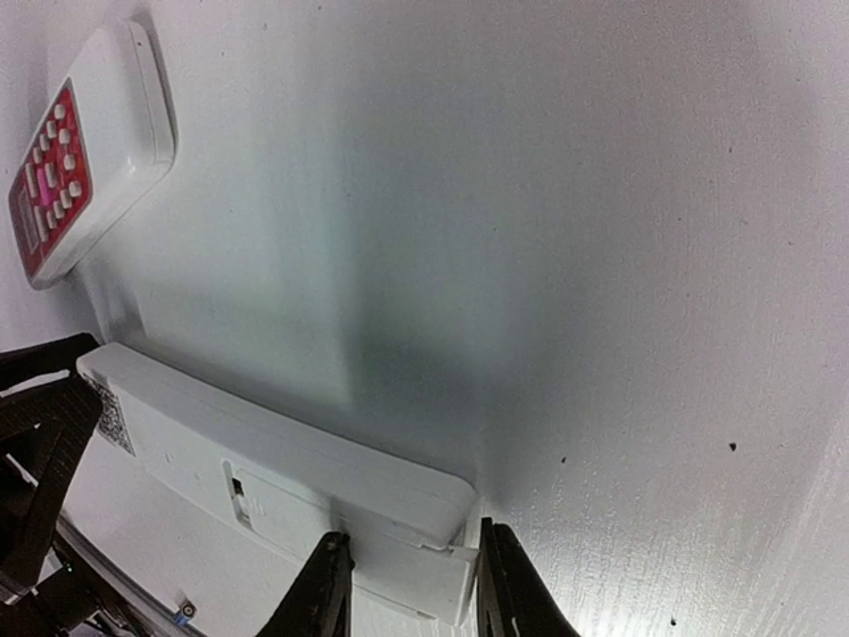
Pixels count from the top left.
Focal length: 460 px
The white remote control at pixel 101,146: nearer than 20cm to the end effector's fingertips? Yes.
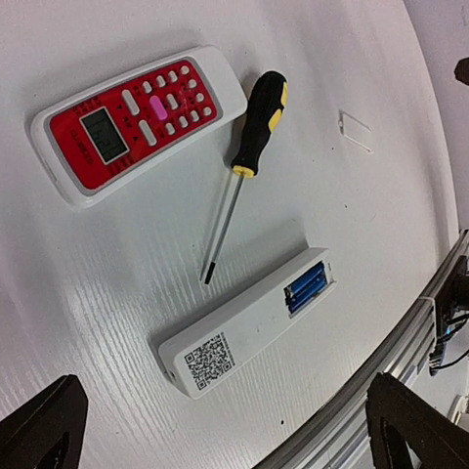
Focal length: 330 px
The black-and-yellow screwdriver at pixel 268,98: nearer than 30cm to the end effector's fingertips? Yes.
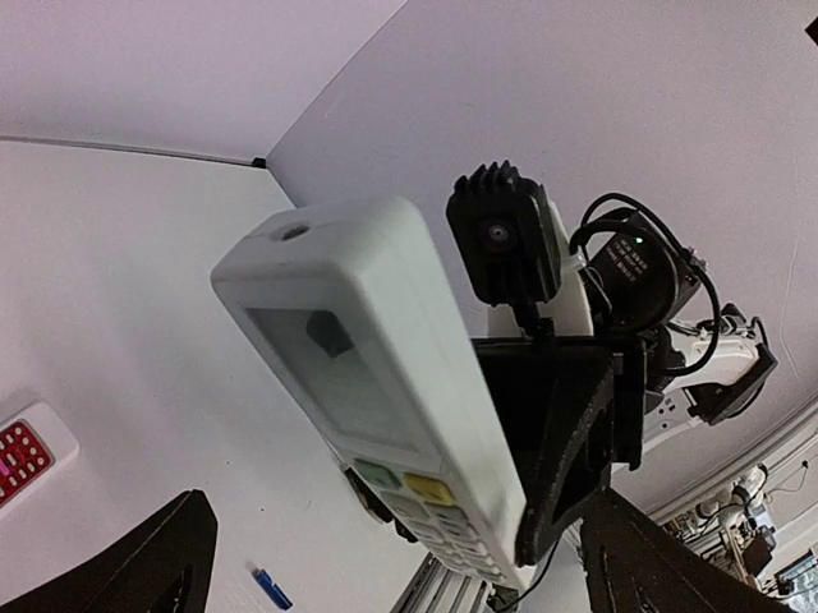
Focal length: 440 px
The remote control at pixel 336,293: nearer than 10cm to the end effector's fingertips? Yes.
